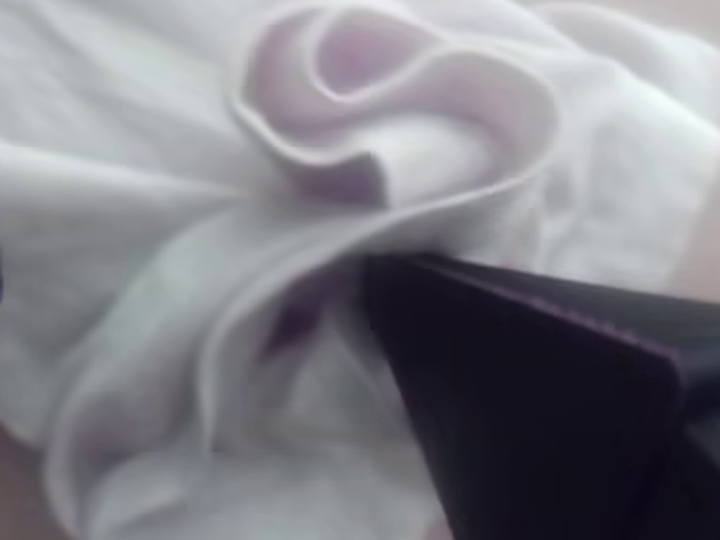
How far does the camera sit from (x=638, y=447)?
0.059 meters

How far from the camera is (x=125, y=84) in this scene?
127 millimetres

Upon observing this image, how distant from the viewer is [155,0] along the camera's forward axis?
0.419 ft

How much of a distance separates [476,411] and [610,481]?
0.026 metres

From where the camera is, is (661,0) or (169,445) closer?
(169,445)

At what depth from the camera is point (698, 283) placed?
19.2 cm

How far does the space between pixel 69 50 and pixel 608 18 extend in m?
0.135

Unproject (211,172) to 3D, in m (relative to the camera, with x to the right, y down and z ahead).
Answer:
(-0.028, -0.019, 0.122)

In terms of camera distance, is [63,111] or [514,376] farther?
[63,111]

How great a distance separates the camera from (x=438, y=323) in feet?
0.306

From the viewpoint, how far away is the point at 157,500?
12.1 cm

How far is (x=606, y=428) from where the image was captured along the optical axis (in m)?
0.063

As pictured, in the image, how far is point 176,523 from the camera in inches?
4.88

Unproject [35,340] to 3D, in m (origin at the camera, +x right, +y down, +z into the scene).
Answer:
(-0.066, 0.017, 0.125)

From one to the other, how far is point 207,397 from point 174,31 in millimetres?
77

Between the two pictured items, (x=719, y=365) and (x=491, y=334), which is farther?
(x=491, y=334)

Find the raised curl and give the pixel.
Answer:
[520,115]

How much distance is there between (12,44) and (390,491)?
0.130 meters
